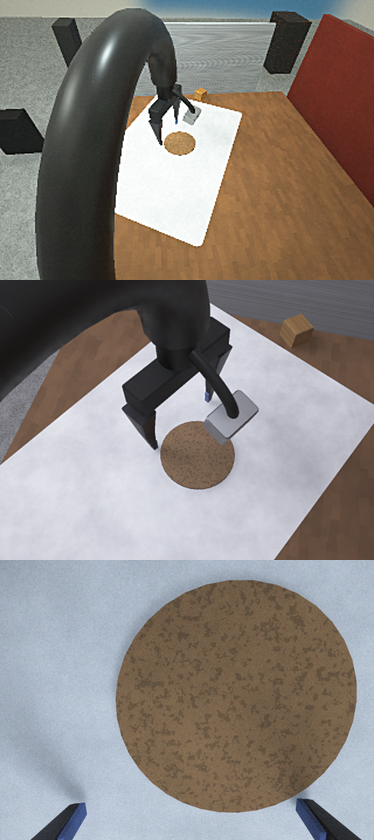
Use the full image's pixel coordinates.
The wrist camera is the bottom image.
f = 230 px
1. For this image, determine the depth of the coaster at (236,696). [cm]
10 cm
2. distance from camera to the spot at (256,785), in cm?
10 cm
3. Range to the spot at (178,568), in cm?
9 cm
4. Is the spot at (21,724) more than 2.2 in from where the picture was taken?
yes
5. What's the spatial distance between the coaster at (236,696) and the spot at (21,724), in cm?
10 cm
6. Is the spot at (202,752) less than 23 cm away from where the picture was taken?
yes
